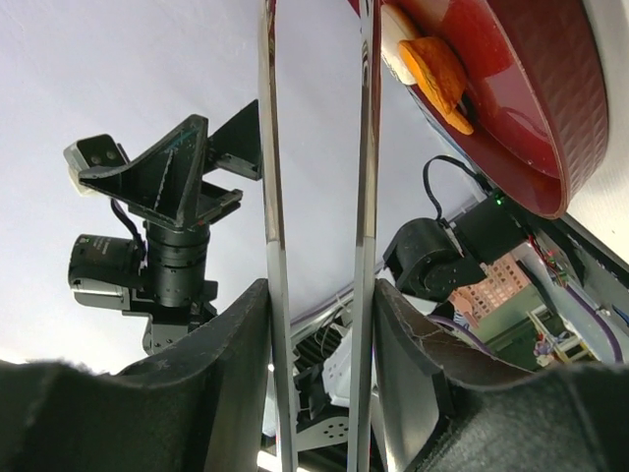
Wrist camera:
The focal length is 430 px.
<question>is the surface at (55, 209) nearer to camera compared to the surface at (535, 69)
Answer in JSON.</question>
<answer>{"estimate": false}</answer>
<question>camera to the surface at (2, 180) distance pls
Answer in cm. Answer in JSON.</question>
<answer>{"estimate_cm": 66.1}</answer>
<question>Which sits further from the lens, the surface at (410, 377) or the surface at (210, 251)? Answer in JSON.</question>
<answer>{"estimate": "surface at (210, 251)"}</answer>
